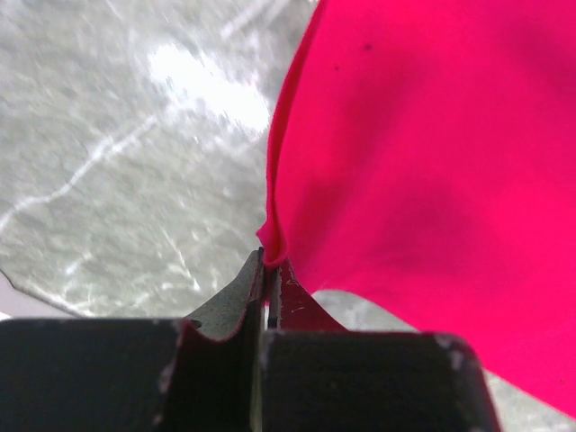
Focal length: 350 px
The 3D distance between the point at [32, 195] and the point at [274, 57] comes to 152 mm.
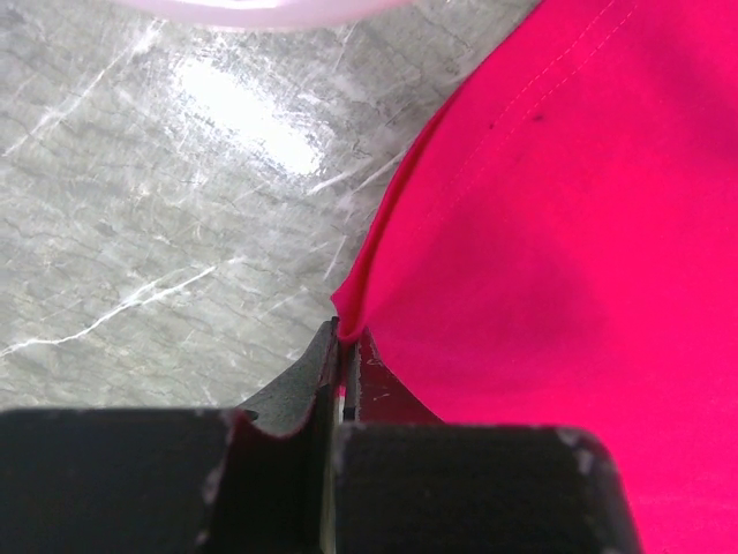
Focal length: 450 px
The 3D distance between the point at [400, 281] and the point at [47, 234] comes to 133 mm.
